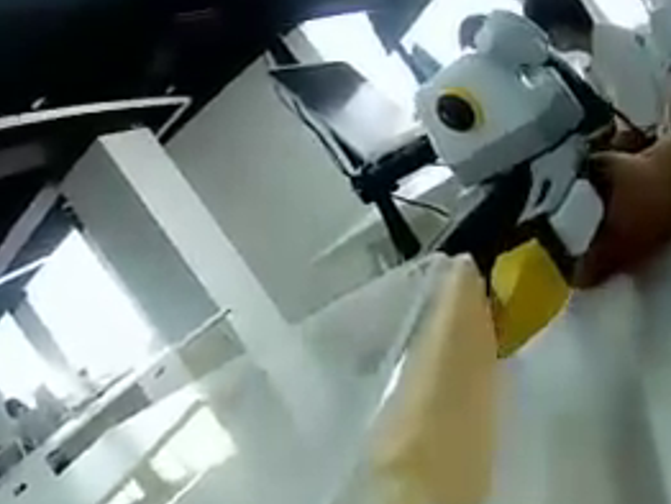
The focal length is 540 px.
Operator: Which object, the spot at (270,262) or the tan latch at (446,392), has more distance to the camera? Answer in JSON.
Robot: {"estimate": "spot at (270,262)"}
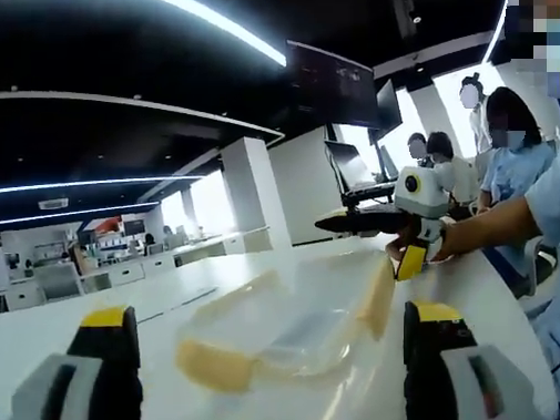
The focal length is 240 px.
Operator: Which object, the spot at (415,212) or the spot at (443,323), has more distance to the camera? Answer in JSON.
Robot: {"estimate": "spot at (415,212)"}
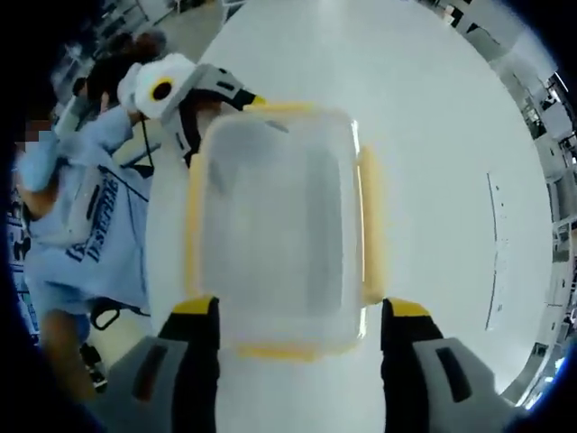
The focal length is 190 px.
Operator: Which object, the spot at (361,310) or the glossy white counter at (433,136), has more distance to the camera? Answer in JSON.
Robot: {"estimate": "glossy white counter at (433,136)"}
